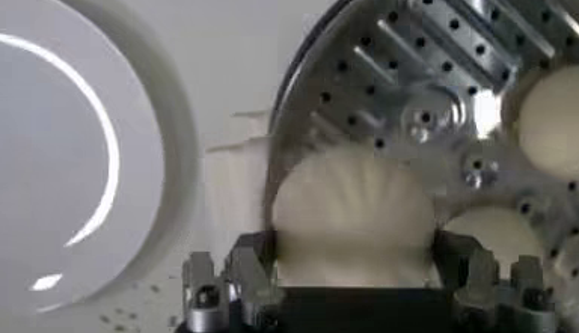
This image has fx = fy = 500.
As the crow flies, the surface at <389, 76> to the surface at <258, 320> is 0.216 meters.
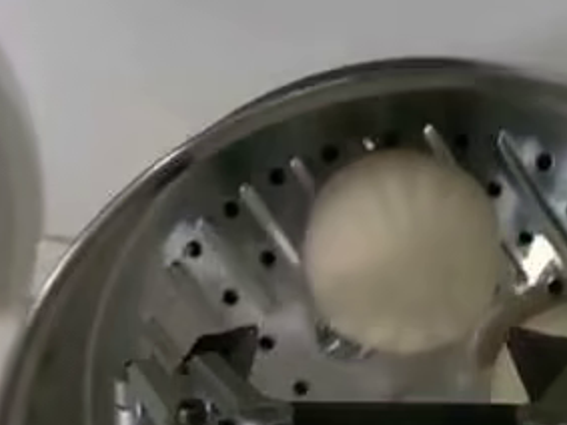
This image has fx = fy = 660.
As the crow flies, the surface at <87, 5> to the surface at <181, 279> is 0.207 meters.
